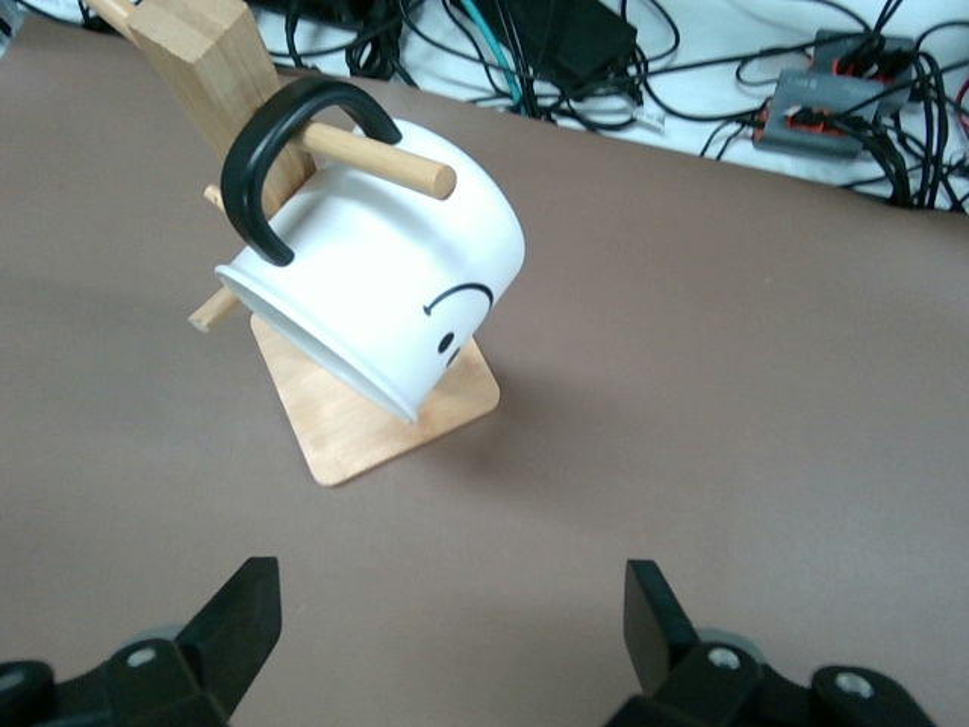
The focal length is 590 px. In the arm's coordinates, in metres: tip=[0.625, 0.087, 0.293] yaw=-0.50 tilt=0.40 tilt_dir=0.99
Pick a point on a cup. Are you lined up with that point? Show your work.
Cup: at (386, 297)
Going straight down, the gripper lands at: (466, 569)
Error right in the image ~ -0.022 m
Error up in the image ~ 0.092 m
Image right, in the arm's axes = (cos(yaw), sin(yaw)) = (cos(-0.50), sin(-0.50)) = (0.878, -0.479)
Image up, in the arm's axes = (-sin(yaw), cos(yaw)) = (0.479, 0.878)
Move = error right * image right + error up * image up = -0.022 * (0.878, -0.479) + 0.092 * (0.479, 0.878) = (0.025, 0.091) m
Target = tip + move = (0.625, 0.087) + (0.025, 0.091) = (0.650, 0.178) m
Distance to move = sqrt(0.025**2 + 0.091**2) = 0.094 m
Lined up (within 0.02 m)? 0.094 >= 0.02, so no
